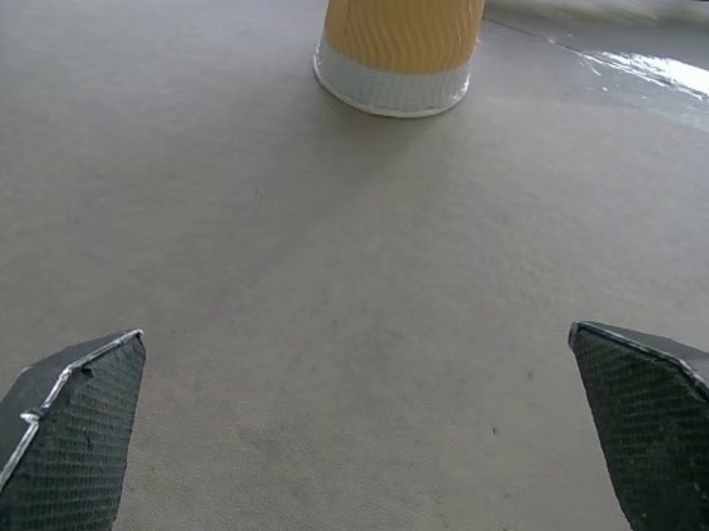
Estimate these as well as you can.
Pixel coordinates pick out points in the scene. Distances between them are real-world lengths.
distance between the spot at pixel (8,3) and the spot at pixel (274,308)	210 mm
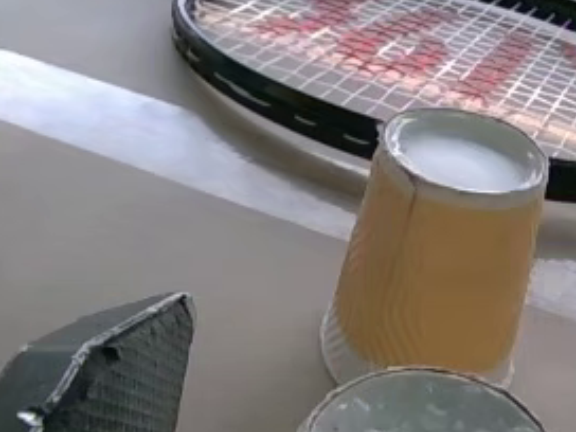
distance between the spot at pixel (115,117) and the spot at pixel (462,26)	226 mm
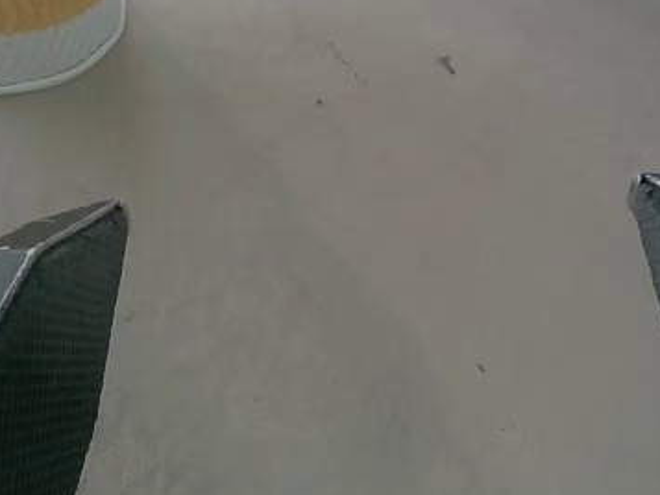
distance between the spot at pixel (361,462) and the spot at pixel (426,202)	78 mm
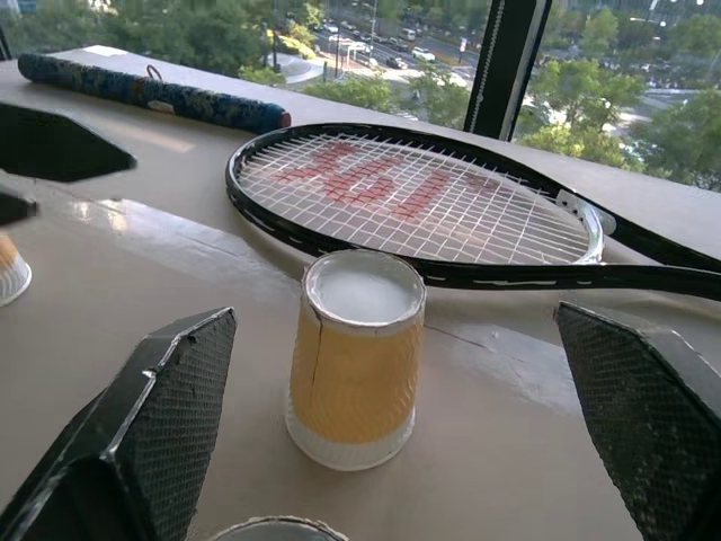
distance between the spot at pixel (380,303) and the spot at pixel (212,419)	101 mm
